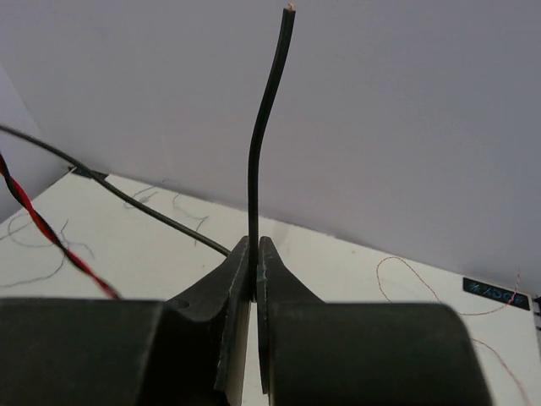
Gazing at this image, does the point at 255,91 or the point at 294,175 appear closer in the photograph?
the point at 255,91

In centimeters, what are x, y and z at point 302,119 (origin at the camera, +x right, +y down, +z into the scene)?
(5.3, -14.9, 55.9)

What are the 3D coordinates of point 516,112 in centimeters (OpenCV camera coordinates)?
(31.9, -12.4, 42.5)

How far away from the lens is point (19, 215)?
782mm

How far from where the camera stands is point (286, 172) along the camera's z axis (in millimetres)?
651

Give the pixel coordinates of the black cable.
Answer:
[253, 169]

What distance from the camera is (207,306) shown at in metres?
0.073

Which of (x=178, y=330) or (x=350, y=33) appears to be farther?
(x=350, y=33)

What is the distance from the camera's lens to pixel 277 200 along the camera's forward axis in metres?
0.715

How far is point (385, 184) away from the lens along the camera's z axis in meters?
0.579

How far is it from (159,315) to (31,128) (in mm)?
1017

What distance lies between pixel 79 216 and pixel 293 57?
24.03 inches

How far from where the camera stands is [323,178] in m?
0.624

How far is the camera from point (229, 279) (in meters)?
0.094

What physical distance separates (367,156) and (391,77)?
0.446ft

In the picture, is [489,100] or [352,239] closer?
[489,100]

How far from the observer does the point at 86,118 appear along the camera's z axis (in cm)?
77.5

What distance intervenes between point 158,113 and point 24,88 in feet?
1.248
